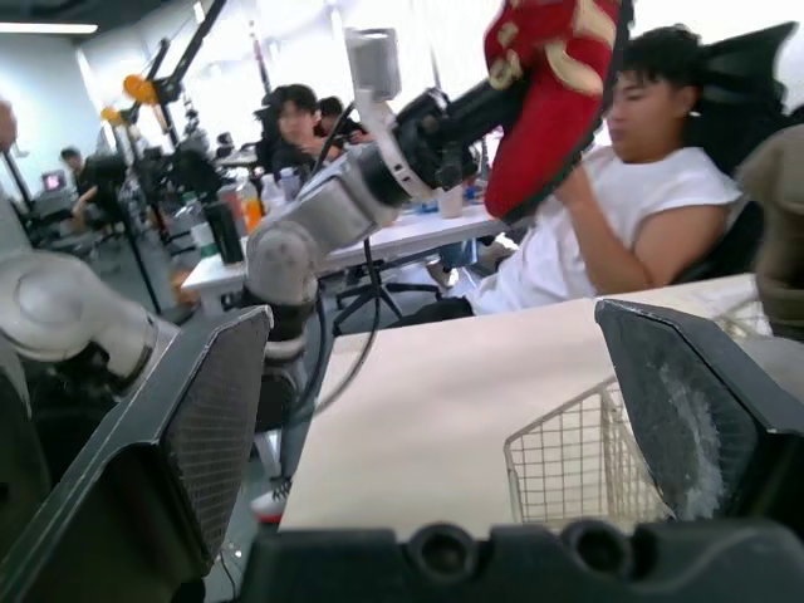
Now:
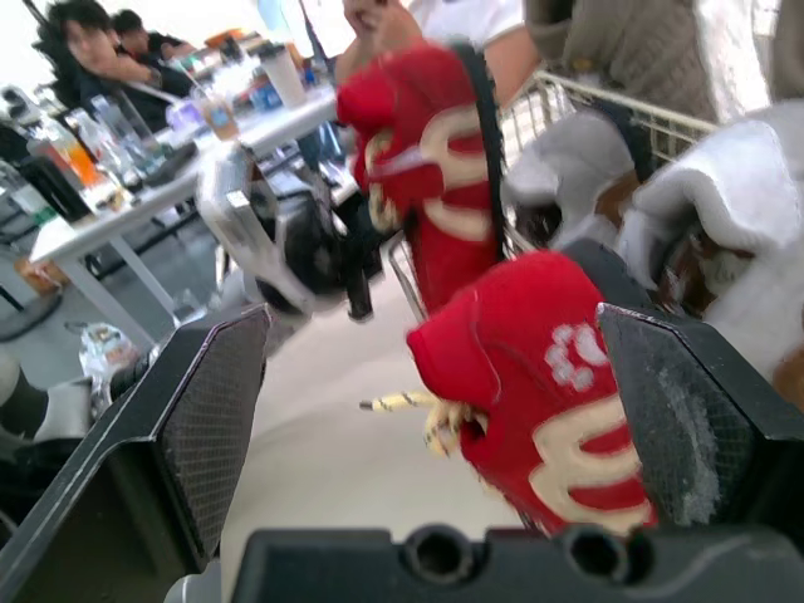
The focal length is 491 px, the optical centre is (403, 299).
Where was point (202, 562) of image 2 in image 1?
on the gripper
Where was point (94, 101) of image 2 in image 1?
[283, 170]
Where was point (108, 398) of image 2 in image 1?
hidden
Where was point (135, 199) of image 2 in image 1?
hidden
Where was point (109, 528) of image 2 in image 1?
on the gripper
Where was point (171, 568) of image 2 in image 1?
on the gripper
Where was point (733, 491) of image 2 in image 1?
on the gripper
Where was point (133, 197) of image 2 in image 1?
hidden
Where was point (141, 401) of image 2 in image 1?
on the gripper
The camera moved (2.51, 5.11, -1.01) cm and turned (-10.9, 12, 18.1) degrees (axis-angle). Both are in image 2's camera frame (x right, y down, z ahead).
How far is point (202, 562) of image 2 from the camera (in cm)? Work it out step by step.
Match in image 1: it moves with the camera, so can't triangulate
Depth by eye ≈ 7.0 cm
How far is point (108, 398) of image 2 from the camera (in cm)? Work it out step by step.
Match in image 1: hidden, so can't triangulate
Depth by eye ≈ 39.1 cm
